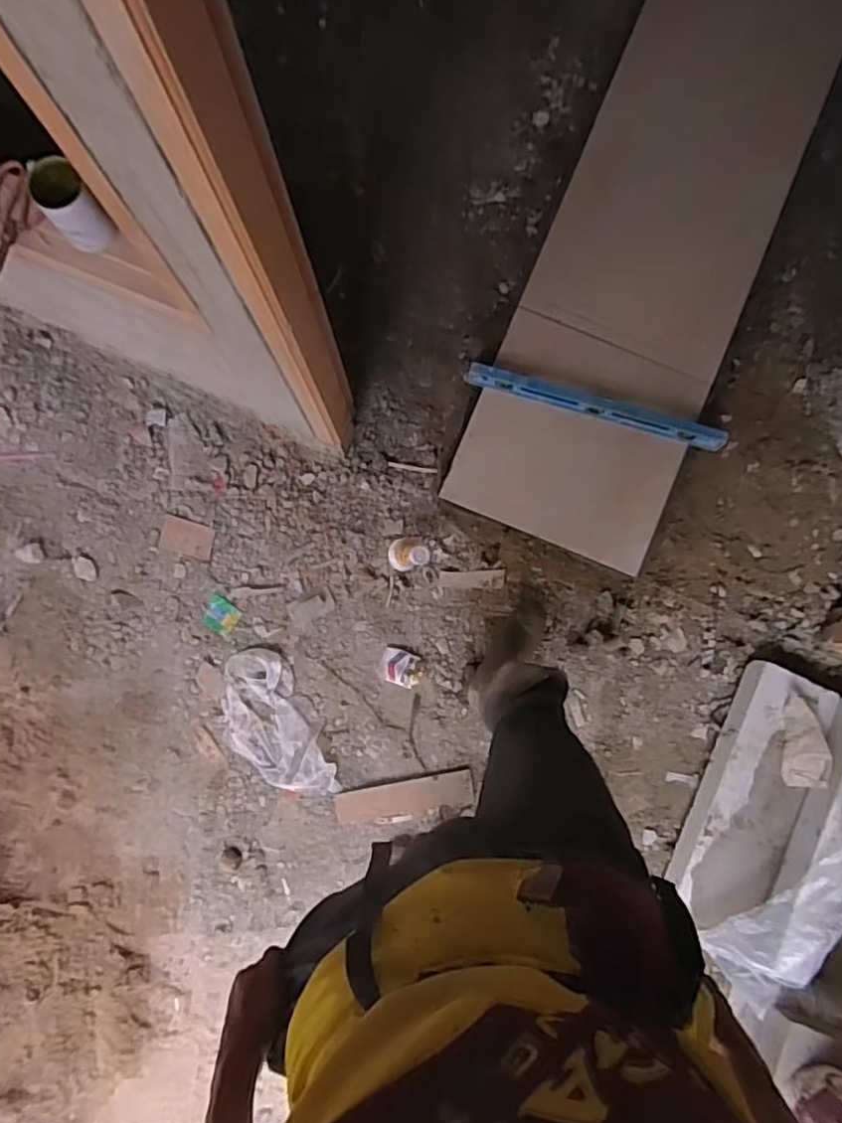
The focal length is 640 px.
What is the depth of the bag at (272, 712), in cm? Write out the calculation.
Edges: (237, 652), (304, 795)
Physical span: about 36.9 cm
Apparent span = sqrt((304 - 237)^2 + (795 - 652)^2) = 158 px
Distance from the camera = focal length * physical span / apparent span = 640 * 36.9 / 158 = 149.5 cm
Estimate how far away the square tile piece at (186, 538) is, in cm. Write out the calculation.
Edges: (160, 530), (213, 546)
Physical span: about 13.2 cm
Apparent span = sqrt((213 - 160)^2 + (546 - 530)^2) = 55 px
Distance from the camera = focal length * physical span / apparent span = 640 * 13.2 / 55 = 153.6 cm
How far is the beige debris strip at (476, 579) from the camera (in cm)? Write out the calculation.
Edges: (439, 580), (505, 578)
Physical span: about 16.2 cm
Apparent span = sqrt((505 - 439)^2 + (580 - 578)^2) = 66 px
Distance from the camera = focal length * physical span / apparent span = 640 * 16.2 / 66 = 157.1 cm
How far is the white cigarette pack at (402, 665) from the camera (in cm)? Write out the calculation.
Edges: (402, 648), (402, 688)
Physical span: about 9.6 cm
Apparent span = 688 - 648 = 40 px
Distance from the camera = focal length * physical span / apparent span = 640 * 9.6 / 40 = 153.6 cm
